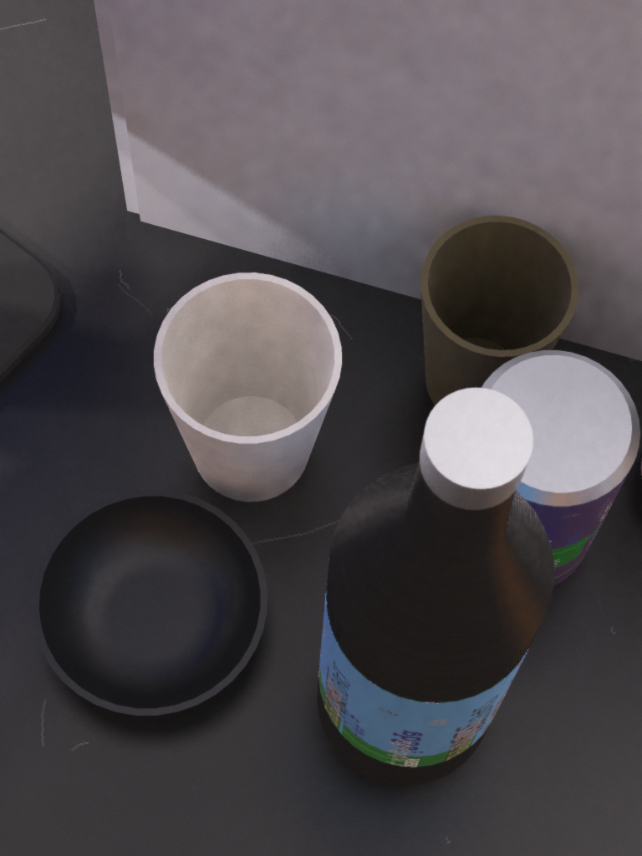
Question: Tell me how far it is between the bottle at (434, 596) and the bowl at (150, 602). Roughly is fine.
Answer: around 25 centimetres

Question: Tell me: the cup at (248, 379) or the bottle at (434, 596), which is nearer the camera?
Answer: the bottle

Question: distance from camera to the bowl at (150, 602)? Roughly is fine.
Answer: around 76 centimetres

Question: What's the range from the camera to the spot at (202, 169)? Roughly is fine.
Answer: around 78 centimetres

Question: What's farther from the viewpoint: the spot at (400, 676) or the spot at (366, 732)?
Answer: the spot at (366, 732)

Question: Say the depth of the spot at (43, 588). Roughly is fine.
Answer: around 75 centimetres

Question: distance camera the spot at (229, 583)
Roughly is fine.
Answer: around 76 centimetres

